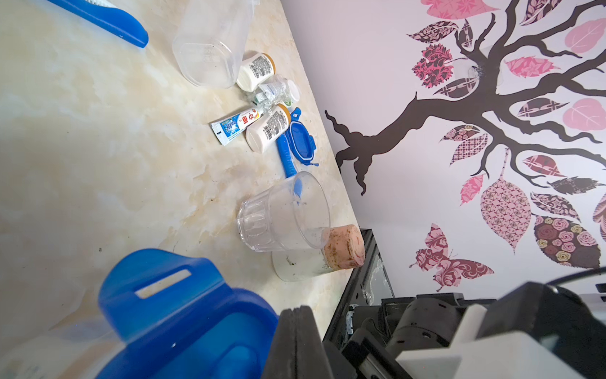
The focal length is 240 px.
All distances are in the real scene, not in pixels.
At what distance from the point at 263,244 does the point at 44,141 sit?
0.20 m

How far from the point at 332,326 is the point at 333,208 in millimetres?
230

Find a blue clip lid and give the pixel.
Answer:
(183,338)

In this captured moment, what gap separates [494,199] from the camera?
603mm

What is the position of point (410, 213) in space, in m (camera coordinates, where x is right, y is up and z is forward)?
(0.299, -0.061, 0.694)

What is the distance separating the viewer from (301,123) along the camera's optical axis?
0.51 meters

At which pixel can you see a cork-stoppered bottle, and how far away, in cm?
[343, 246], 28.7 cm

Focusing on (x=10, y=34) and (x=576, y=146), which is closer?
(x=10, y=34)

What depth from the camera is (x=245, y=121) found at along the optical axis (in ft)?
1.11

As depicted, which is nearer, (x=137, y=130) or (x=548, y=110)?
(x=137, y=130)

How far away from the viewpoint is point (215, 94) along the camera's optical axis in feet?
1.05

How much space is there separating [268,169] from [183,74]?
0.548 feet

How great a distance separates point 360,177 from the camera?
28.56 inches

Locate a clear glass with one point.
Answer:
(283, 213)

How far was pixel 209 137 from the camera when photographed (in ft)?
0.95

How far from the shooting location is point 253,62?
14.33 inches

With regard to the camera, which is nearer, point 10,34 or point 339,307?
point 10,34

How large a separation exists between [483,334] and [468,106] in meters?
0.62

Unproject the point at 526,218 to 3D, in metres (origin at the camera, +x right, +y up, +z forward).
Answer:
(0.518, -0.064, 0.587)

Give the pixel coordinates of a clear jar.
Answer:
[19, 375]

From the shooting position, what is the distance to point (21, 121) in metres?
0.15
